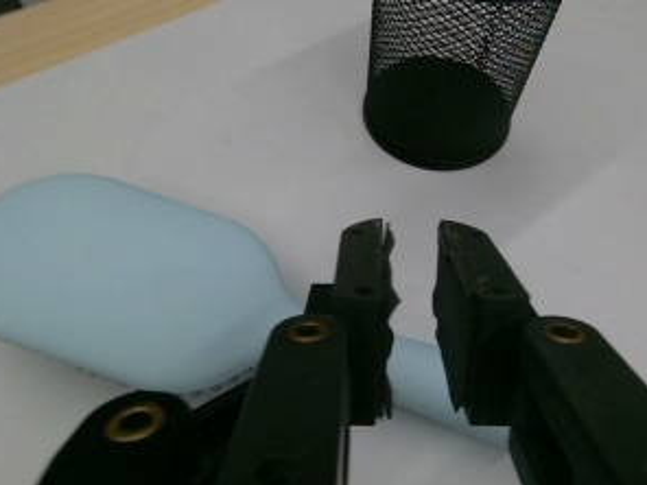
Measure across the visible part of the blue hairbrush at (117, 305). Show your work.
Physical size ≈ 7.1 cm
Edges: (95, 372), (157, 192)
Size in pixels = √((157 - 95)² + (372 - 192)²) = 190 px
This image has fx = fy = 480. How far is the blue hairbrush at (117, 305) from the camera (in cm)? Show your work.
Depth = focal length × physical size / size in pixels = 480 × 7.1 / 190 = 17.9 cm
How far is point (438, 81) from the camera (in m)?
0.206
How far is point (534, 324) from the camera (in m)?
0.077
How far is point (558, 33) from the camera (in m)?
0.314
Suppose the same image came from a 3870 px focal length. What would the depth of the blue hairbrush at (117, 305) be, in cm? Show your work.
Depth = focal length × physical size / size in pixels = 3870 × 7.1 / 190 = 144.6 cm
